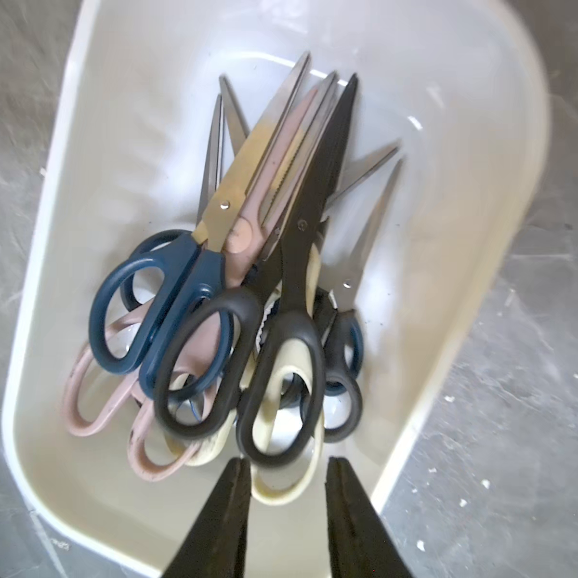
How far must you still advance to be level with the scissors at [293, 342]? No need to be exact.
5 cm
